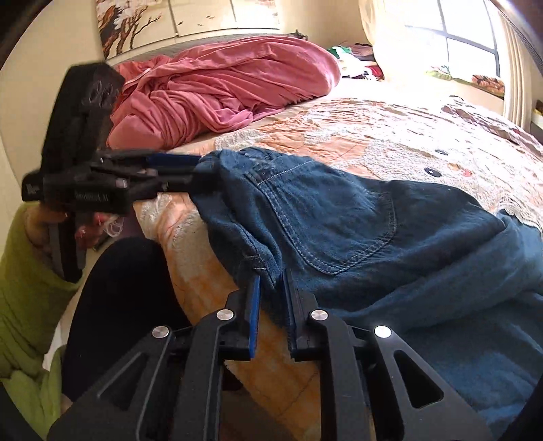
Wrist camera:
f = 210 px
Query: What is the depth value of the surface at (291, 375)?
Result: Approximately 11.3 centimeters.
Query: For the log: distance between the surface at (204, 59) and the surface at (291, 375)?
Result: Approximately 89.0 centimeters.
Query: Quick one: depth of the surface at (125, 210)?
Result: Approximately 10.1 centimeters.
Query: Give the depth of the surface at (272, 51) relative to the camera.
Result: Approximately 59.5 centimeters.
